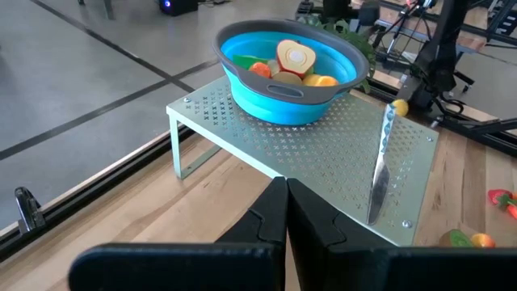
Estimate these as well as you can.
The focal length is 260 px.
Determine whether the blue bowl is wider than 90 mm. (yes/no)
yes
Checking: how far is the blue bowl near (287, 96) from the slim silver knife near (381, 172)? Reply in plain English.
Best guess: 148 mm.
